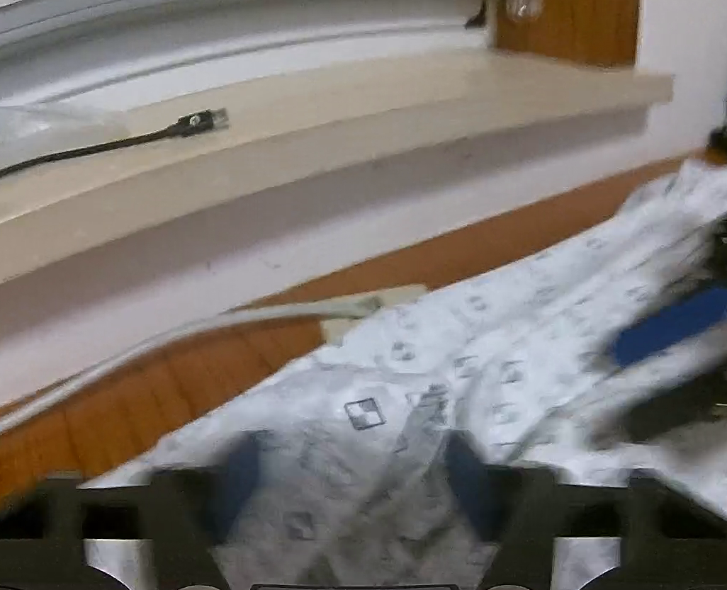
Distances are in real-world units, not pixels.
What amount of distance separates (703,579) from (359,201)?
0.299 metres

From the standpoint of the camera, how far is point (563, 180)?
44.1 centimetres

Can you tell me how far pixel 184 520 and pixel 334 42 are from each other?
0.368 metres

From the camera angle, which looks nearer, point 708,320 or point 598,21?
point 708,320

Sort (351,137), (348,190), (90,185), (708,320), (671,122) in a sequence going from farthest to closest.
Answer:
1. (671,122)
2. (348,190)
3. (351,137)
4. (90,185)
5. (708,320)

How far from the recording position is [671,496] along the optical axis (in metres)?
0.077

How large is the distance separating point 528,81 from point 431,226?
12.5 cm

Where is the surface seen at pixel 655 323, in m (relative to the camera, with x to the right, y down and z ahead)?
(0.114, 0.010, 0.185)

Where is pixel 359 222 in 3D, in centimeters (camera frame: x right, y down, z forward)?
(-0.2, -4.7, 34.0)

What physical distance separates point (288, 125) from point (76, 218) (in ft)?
0.354

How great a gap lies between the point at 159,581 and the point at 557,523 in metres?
0.060

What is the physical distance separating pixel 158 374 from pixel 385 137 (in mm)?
174

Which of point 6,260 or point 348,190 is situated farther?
point 348,190

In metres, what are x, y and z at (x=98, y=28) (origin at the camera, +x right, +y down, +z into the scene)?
(-0.158, -0.161, 0.260)

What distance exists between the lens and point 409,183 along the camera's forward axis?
1.141ft

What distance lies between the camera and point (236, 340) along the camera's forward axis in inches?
11.37

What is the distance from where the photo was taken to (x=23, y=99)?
0.842 ft

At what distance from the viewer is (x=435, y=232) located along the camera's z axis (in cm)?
38.0

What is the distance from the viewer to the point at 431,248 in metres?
0.368

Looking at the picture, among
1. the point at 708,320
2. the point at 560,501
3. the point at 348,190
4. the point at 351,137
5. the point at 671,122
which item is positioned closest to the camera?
the point at 560,501

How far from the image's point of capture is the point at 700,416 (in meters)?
0.145

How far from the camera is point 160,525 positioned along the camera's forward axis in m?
0.073

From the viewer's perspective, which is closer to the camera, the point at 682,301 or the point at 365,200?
the point at 682,301
